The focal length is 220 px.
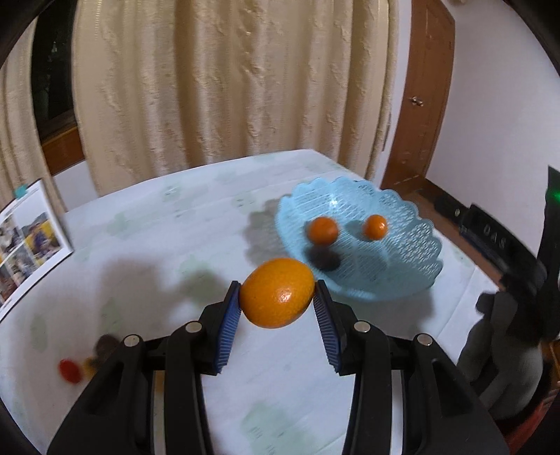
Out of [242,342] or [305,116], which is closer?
[242,342]

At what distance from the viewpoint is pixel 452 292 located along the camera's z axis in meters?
0.226

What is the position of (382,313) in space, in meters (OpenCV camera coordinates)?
(0.119, 0.094, 0.211)

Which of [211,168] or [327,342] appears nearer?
[327,342]

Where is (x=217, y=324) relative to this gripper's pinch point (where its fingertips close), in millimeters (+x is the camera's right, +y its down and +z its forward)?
(-25, 4, -49)

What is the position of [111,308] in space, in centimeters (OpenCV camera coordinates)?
(-20.0, 9.4, 19.0)

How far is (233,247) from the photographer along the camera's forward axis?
281mm

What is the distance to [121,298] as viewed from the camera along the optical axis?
204 millimetres

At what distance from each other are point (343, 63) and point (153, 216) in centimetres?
79.6

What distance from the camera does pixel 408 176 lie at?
5.768ft

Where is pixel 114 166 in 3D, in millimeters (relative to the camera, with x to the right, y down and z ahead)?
(-488, -193, 488)

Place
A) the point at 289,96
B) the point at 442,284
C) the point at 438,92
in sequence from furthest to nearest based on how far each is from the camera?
1. the point at 438,92
2. the point at 289,96
3. the point at 442,284

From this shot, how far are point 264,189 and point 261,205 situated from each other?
54 millimetres

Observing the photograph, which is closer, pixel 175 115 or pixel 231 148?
pixel 175 115

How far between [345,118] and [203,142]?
2.027 feet

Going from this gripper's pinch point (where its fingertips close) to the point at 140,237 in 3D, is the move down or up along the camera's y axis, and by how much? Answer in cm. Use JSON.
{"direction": "up", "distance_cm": 2.5}

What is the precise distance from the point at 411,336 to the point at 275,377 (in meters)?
0.154

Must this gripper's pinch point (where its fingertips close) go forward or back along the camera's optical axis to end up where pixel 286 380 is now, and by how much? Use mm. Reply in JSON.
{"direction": "forward", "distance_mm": 29}

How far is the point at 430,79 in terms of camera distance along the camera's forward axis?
3.546 ft

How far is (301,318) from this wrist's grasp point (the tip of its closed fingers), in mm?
100

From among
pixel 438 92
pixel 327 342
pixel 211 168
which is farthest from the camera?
pixel 438 92

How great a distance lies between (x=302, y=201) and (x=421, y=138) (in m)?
1.899

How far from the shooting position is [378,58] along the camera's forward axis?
61.1 cm

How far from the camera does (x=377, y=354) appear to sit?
0.061 meters

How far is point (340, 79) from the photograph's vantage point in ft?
2.097

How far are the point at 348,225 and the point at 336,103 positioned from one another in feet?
2.080

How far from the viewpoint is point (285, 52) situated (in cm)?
55.5
